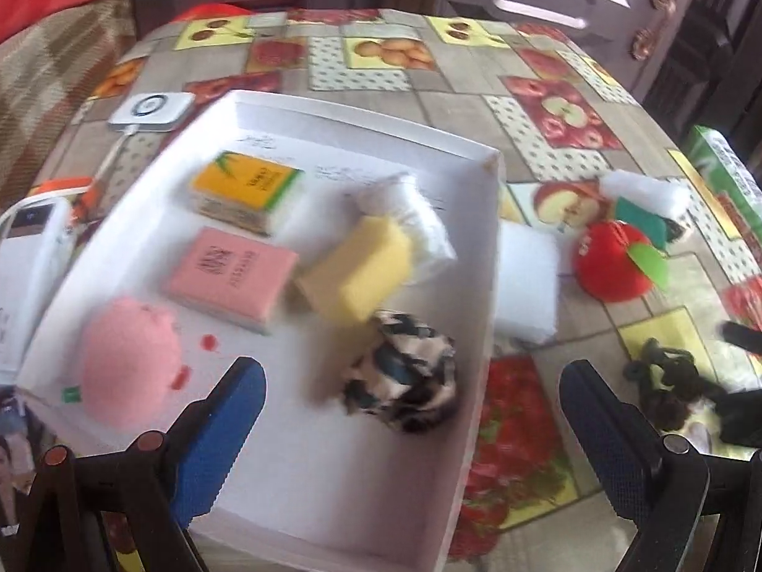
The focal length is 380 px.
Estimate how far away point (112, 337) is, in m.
0.152
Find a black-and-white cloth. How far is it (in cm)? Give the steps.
Location: (401, 374)
Edge pixels: (360, 357), (458, 390)
Apparent size = √((458 - 360)² + (390 - 357)²) = 103 px
True size ≈ 5.3 cm
Distance = focal length × true size / apparent size = 380 × 5.3 / 103 = 19.6 cm
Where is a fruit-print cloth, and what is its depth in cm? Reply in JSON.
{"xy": [541, 119], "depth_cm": 42.8}
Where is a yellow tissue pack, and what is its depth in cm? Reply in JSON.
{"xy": [248, 186], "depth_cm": 24.5}
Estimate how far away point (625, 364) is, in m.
0.248
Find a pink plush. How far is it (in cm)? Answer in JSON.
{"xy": [128, 364], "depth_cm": 15.2}
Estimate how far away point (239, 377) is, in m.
0.094
